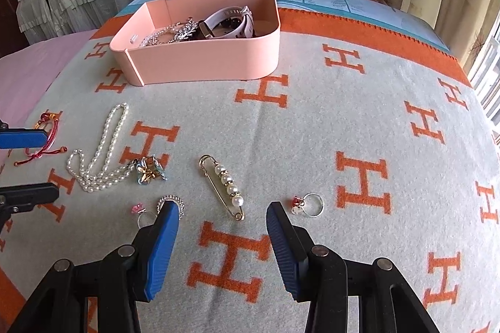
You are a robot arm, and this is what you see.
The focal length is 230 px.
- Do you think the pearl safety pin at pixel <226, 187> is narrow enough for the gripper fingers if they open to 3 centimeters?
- yes
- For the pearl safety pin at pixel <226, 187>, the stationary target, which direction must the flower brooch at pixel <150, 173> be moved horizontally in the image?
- right
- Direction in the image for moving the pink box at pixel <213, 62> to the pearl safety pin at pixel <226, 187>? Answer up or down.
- down
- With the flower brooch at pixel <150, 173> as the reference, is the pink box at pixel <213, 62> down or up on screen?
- up
